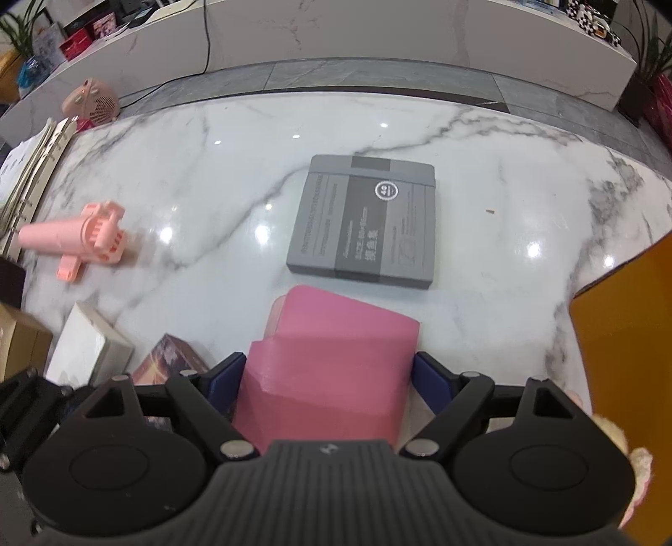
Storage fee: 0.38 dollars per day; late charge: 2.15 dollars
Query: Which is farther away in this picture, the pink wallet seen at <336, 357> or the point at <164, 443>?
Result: the pink wallet seen at <336, 357>
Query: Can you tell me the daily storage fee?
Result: 0.38 dollars per day
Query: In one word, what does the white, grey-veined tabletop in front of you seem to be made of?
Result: Marble
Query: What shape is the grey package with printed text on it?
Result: It is a flat, roughly square box.
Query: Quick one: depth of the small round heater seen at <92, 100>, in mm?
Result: 844 mm
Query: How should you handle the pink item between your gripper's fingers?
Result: Hold it with a gentle, steady grip so that it isn't crushed or dropped.
